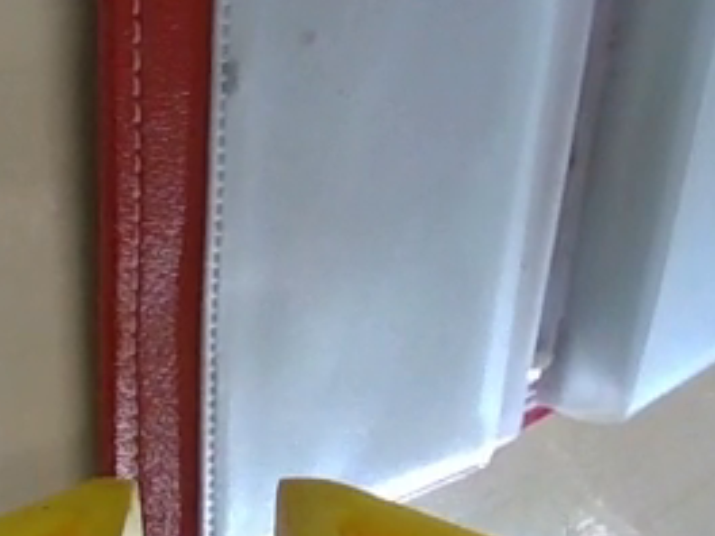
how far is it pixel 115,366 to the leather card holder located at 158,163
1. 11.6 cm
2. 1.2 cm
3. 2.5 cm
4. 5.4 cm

3

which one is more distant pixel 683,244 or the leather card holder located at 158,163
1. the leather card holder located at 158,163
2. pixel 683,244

2

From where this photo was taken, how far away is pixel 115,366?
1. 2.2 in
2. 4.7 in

2

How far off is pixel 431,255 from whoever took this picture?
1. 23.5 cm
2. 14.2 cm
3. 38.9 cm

2

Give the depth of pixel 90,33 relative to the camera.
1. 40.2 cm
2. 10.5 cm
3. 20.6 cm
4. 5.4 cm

2

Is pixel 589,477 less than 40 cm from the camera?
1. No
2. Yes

2

